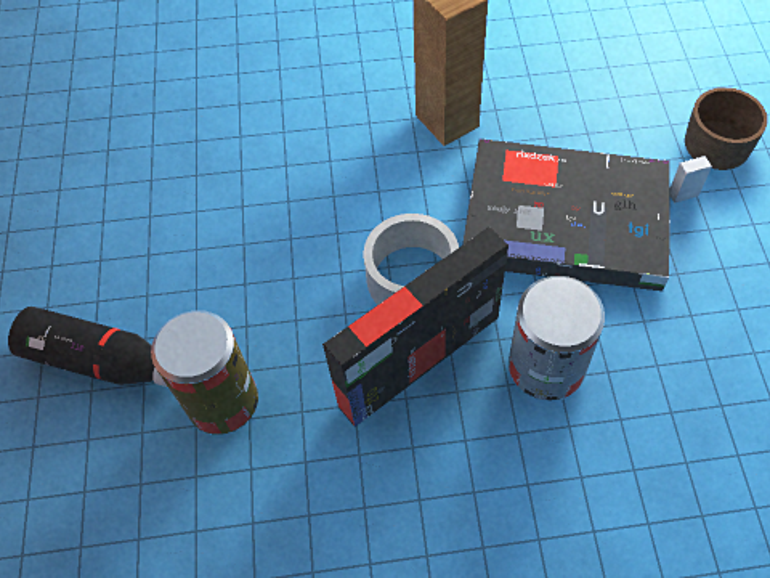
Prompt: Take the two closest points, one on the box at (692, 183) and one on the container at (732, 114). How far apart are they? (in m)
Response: ~0.031 m

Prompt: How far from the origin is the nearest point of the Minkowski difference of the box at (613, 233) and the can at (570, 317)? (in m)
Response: ~0.062 m

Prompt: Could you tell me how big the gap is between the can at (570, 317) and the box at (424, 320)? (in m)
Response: ~0.031 m

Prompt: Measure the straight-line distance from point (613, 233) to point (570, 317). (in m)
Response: ~0.175 m

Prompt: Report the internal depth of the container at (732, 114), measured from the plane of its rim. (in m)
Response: ~0.047 m

